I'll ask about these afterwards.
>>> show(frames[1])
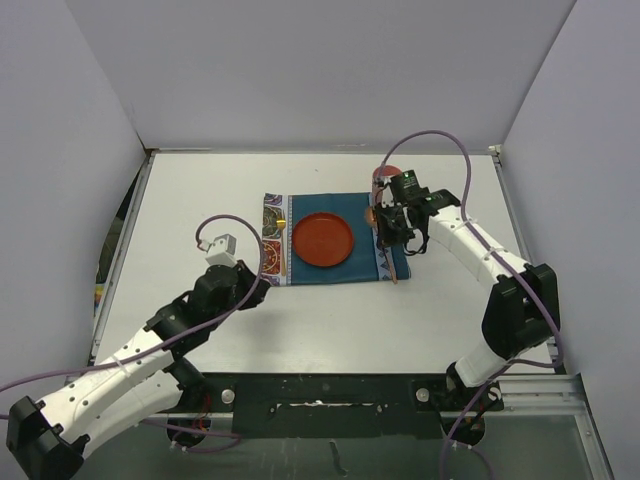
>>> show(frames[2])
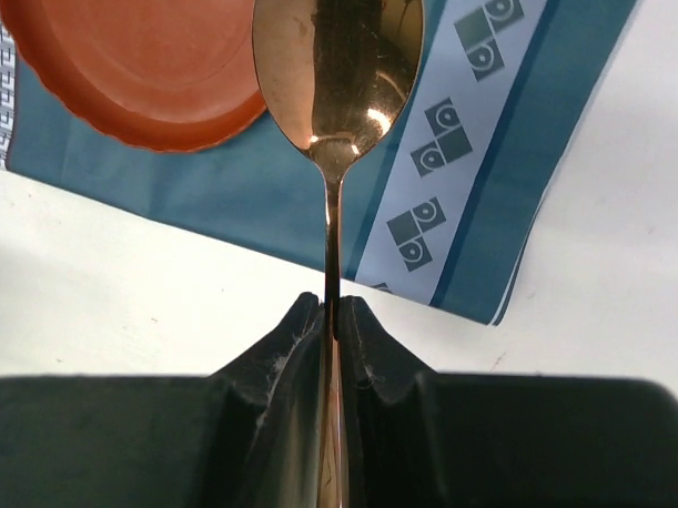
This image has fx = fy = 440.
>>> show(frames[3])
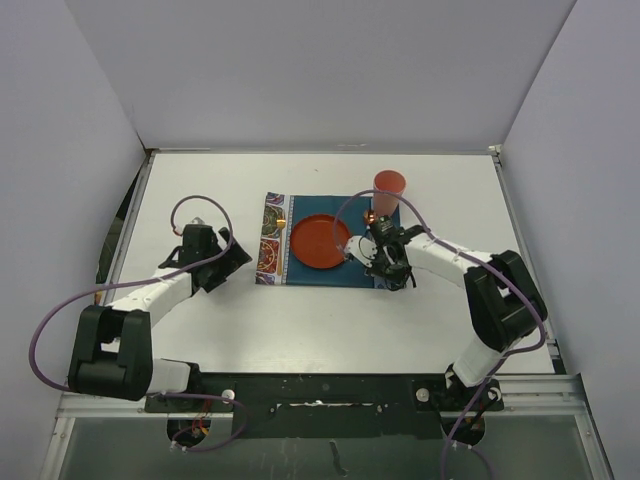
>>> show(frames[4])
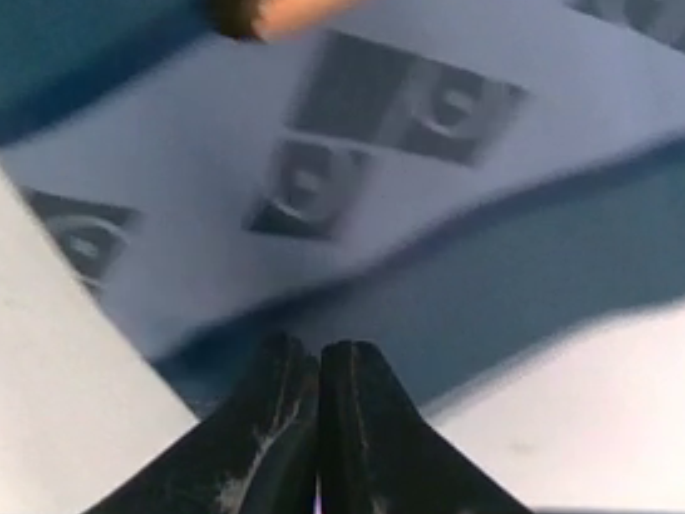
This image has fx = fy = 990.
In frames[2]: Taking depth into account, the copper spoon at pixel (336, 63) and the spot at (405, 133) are 14.1 cm apart.
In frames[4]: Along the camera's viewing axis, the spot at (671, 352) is 19.3 cm out.
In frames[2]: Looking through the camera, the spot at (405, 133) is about 23.3 cm away.
